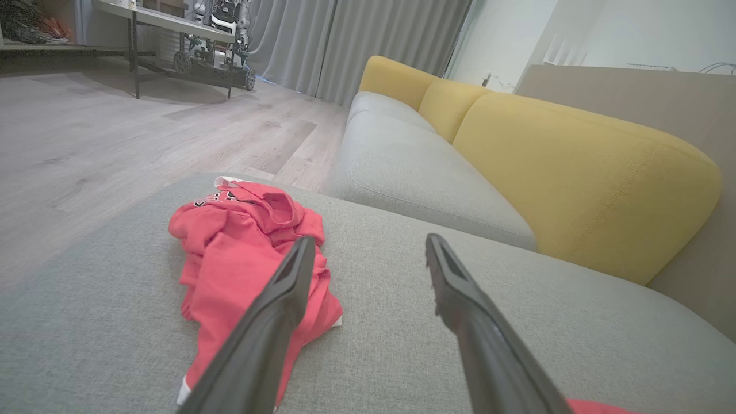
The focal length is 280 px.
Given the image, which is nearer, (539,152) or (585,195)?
(585,195)

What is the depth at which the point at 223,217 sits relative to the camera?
0.799 feet

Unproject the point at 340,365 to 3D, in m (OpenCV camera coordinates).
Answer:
(-0.023, 0.113, 0.216)

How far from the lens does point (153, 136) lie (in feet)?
4.120

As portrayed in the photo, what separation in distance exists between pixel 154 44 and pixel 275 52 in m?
1.247

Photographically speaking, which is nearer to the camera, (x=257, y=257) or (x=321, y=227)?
(x=257, y=257)

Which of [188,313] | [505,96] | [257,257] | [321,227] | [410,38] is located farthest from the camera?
[410,38]

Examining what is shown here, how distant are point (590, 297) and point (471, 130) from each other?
46.87 inches

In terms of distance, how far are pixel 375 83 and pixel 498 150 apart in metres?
1.955

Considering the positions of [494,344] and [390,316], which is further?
[390,316]

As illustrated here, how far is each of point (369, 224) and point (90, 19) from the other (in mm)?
2420

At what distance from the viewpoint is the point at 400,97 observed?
2.711m

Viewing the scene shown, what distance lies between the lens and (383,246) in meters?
0.372

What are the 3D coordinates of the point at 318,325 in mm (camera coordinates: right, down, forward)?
(-39, 81, 215)

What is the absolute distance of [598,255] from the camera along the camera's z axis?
68.7cm

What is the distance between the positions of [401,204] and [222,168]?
912mm

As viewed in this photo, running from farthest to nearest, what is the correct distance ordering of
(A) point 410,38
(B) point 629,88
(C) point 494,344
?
(A) point 410,38 > (B) point 629,88 > (C) point 494,344

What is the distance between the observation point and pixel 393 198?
65.9 cm

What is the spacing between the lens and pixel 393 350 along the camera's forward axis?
240 millimetres

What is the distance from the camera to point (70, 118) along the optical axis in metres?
1.156

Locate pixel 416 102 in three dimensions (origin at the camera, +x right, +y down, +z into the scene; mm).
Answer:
(450, -1140, 2701)

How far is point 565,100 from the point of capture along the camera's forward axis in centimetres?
130.0

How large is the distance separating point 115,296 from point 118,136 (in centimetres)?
135.5
